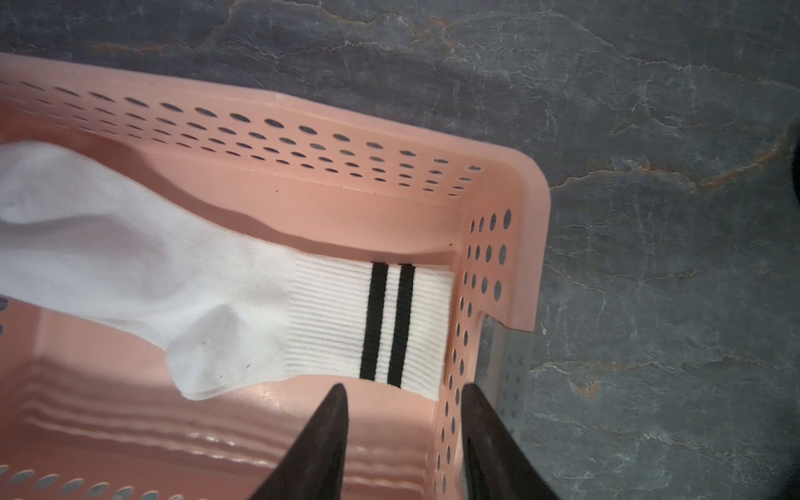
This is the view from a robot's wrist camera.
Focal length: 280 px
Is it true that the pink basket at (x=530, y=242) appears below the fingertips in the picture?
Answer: No.
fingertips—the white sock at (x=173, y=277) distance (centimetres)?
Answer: About 16.0 cm.
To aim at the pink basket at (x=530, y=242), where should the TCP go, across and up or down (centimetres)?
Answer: 4.9 cm right / 4.0 cm up.
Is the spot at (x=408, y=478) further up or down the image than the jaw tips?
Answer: Down.
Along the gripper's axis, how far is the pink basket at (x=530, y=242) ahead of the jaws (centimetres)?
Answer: About 3.5 cm.
